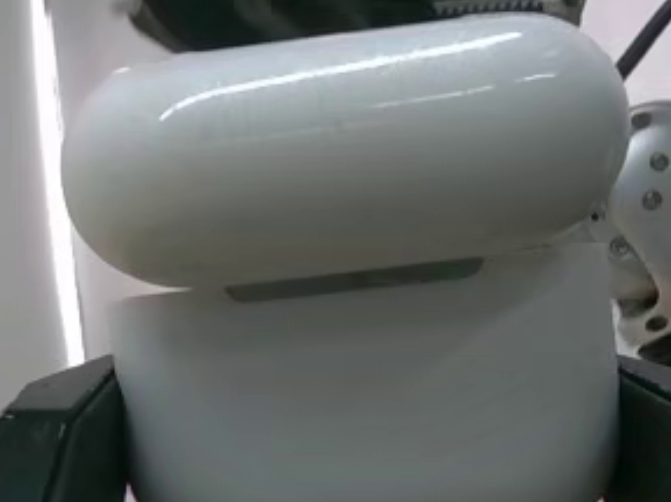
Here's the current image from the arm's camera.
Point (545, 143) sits 7.9 cm from the camera.
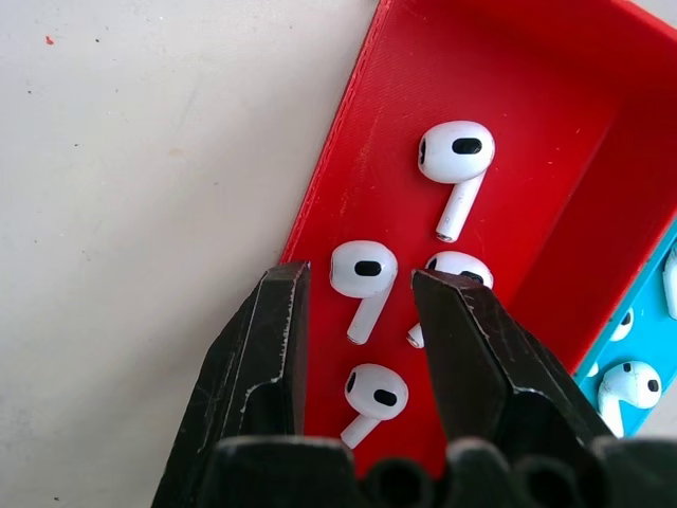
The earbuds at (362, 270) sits 10.4 cm from the camera.
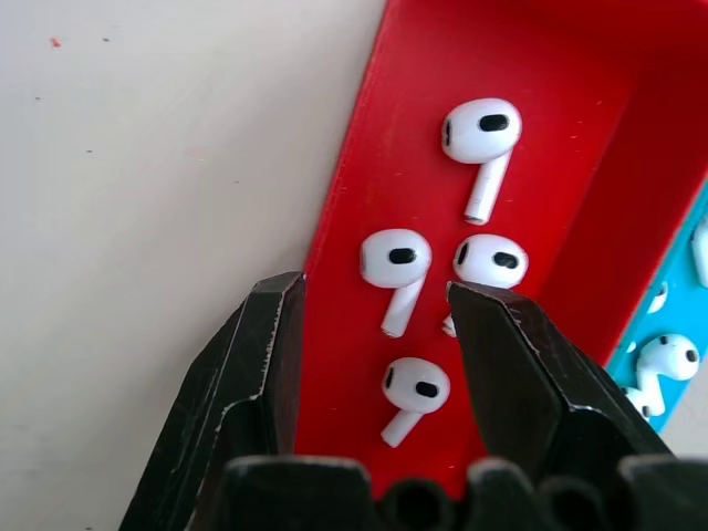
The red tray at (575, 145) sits 11.5 cm from the camera.
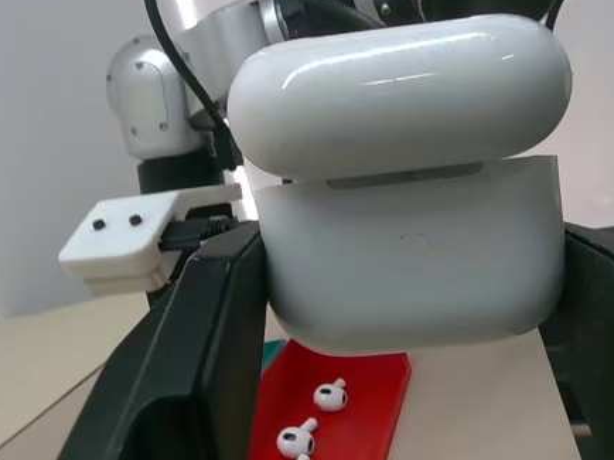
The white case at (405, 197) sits 8.5 cm from the camera.
